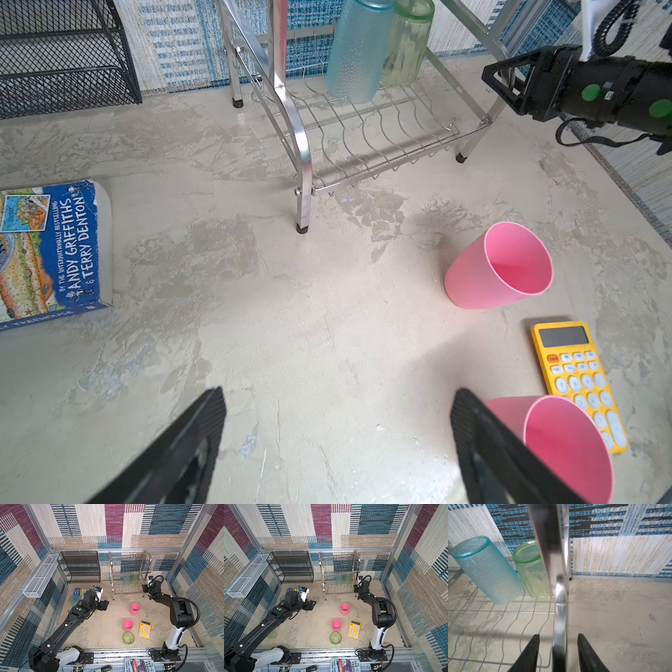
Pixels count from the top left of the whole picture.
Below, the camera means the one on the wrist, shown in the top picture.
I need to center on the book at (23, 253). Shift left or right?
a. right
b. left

b

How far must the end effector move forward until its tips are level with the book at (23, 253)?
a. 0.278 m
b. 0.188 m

b

